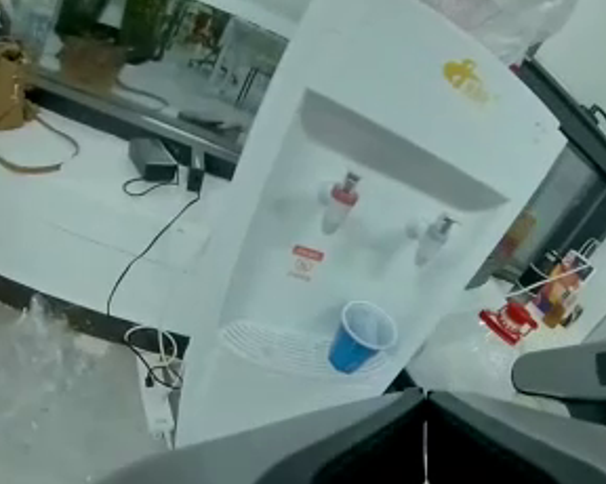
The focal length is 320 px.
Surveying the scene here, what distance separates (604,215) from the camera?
986 millimetres

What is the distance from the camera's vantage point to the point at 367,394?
48.5cm

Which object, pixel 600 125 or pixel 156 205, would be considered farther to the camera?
pixel 600 125

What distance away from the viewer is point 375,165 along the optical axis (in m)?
0.32

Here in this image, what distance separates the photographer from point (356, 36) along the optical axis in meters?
0.23

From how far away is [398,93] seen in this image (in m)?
0.25

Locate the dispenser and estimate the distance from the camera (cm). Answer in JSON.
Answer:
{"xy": [375, 173], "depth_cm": 32.3}

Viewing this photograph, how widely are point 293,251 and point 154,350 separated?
0.64m

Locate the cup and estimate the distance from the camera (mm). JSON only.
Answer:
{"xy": [362, 335], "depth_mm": 394}

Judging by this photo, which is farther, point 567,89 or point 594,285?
point 594,285

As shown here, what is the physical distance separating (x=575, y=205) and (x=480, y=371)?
1.09m

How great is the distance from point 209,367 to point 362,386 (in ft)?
0.74

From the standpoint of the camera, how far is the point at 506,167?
0.28m

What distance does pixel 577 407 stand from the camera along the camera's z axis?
0.13 metres

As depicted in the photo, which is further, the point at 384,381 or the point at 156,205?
the point at 156,205

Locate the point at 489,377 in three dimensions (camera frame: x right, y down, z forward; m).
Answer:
(0.418, 0.332, 0.622)

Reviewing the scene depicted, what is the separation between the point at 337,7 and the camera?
0.22 metres

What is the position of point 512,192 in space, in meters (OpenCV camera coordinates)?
(0.227, -0.058, 0.296)

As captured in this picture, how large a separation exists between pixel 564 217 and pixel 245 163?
153.6 cm
